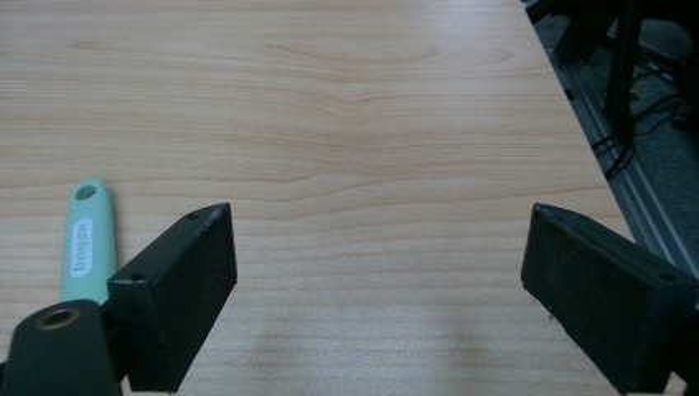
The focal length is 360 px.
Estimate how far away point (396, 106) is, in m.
0.18
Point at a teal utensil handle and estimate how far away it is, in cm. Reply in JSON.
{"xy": [88, 268], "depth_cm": 12.2}
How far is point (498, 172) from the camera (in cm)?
15.6
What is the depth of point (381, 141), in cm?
16.6
